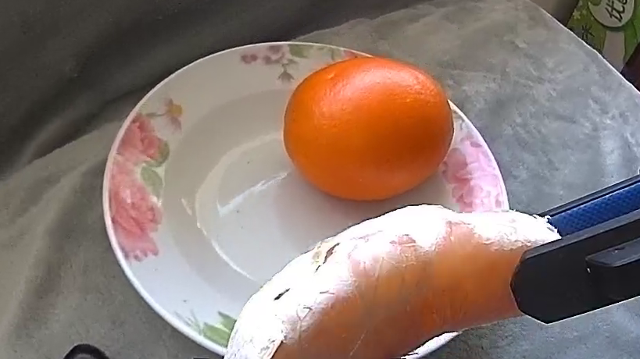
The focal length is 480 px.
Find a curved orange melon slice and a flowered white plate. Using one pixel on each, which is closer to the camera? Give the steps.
Curved orange melon slice: pixel (373, 291), depth ~ 10.3 cm
Flowered white plate: pixel (123, 197), depth ~ 19.0 cm
Compare the depths: 10.3 < 19.0
Closer: curved orange melon slice
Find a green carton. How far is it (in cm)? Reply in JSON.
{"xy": [615, 2], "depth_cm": 53.7}
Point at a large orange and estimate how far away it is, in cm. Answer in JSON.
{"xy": [369, 127], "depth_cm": 18.7}
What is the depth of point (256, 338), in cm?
10.3
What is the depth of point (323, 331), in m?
0.102
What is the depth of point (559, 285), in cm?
10.0
